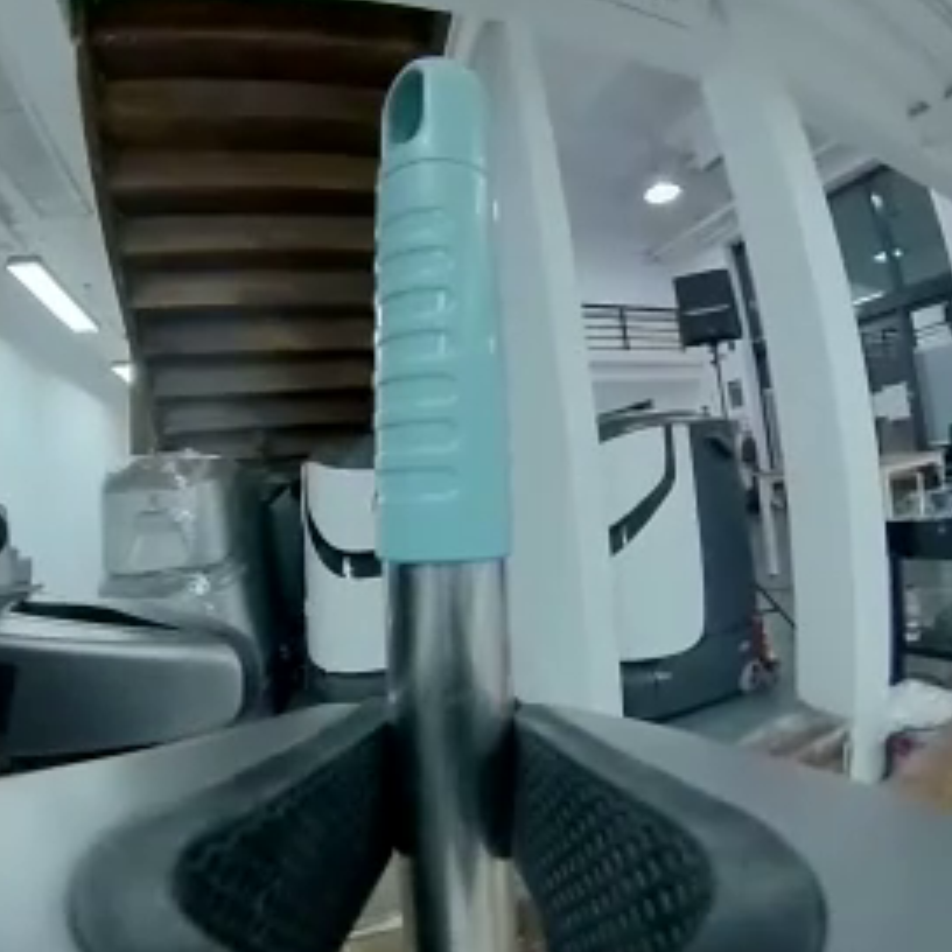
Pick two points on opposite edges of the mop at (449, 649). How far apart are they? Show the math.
True size: about 2.0 cm
Endpoints: (391, 652), (506, 648)
Size in the image = sqrt((506 - 391)^2 + (652 - 648)^2) = 115 px
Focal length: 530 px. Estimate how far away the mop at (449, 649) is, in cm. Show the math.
Depth = focal length * true size / size in the image = 530 * 2.0 / 115 = 9.2 cm
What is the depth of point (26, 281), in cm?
240.4
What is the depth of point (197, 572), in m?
1.718
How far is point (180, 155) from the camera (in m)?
1.677
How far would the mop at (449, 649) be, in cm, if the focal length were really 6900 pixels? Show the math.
Depth = focal length * true size / size in the image = 6900 * 2.0 / 115 = 120.0 cm
